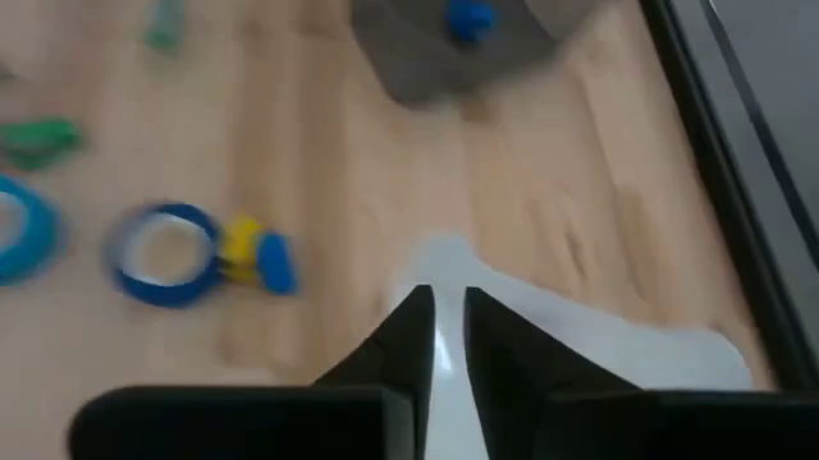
Q1. Work out how far the blue tape roll at column 172, row 295 is from the camera's viewpoint. Give it in millimetres. Leave out the unit.
A1. 237

Q2. is the blue tape roll at column 172, row 295 left of the jaws
A2. yes

